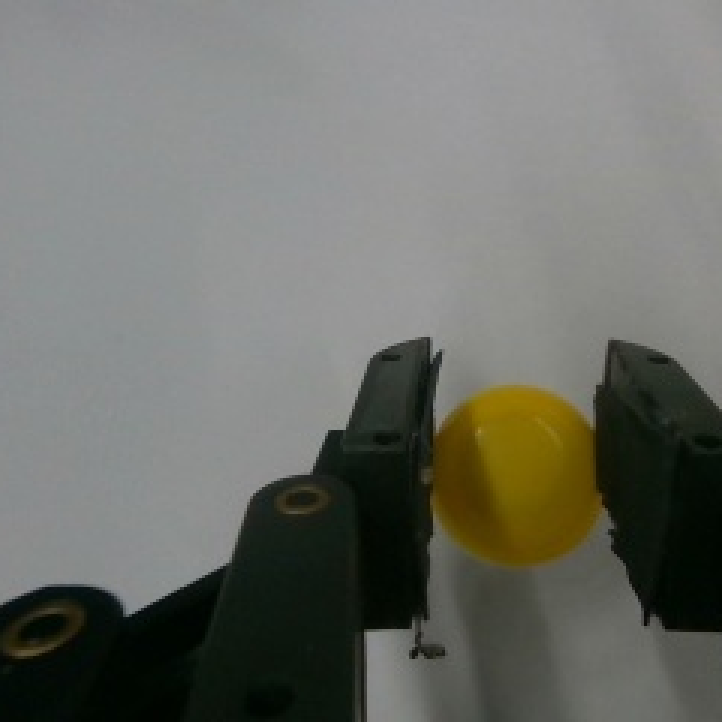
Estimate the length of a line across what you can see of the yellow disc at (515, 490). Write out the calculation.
True size ~ 2.3 cm
Endpoints: (515, 386), (515, 564)
Size in pixels = 564 - 386 = 178 px
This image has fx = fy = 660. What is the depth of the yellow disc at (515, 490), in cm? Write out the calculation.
Distance = focal length * true size / size in pixels = 660 * 2.3 / 178 = 8.5 cm
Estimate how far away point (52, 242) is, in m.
0.156
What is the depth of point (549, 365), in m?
0.149
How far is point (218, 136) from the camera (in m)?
0.169
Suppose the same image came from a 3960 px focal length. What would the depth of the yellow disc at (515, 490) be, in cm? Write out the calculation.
Distance = focal length * true size / size in pixels = 3960 * 2.3 / 178 = 51.2 cm
